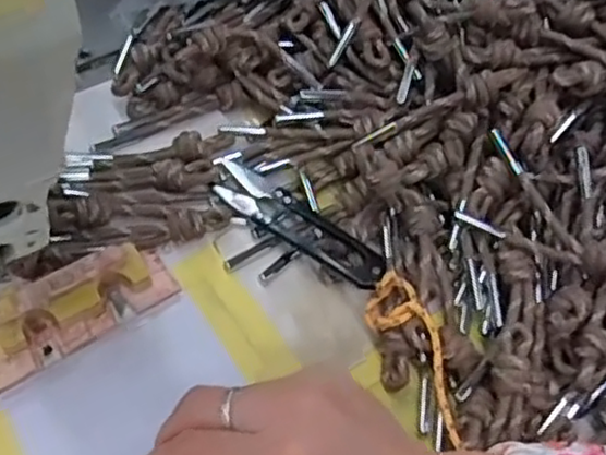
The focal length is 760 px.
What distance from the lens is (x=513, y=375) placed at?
321 mm

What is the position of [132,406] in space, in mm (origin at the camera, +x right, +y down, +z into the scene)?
(-71, 75, 320)

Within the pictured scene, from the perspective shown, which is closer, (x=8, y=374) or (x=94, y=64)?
(x=8, y=374)

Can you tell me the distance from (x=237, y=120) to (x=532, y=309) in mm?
175

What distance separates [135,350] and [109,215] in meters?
0.064

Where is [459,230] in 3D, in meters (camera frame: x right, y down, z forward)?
(0.073, 0.001, 0.362)

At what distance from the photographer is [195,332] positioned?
1.109ft

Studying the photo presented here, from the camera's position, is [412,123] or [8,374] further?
[412,123]

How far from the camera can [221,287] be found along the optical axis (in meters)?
0.350

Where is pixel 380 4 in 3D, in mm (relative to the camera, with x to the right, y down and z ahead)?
(41, -118, 404)

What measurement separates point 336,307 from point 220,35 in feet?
0.482

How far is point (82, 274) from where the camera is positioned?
0.326 m

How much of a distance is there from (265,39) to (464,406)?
0.658 ft

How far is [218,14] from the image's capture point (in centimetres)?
41.7

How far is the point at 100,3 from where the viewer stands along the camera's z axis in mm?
428

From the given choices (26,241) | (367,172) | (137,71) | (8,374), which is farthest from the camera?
(137,71)

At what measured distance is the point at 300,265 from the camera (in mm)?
362

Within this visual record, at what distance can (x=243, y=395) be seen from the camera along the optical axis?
0.275 m

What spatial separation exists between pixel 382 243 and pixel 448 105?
0.240 ft

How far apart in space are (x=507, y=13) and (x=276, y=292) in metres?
0.178

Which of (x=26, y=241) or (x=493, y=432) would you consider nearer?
(x=26, y=241)

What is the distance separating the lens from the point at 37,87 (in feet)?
0.602

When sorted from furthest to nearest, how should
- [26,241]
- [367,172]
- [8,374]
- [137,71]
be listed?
[137,71] → [367,172] → [8,374] → [26,241]
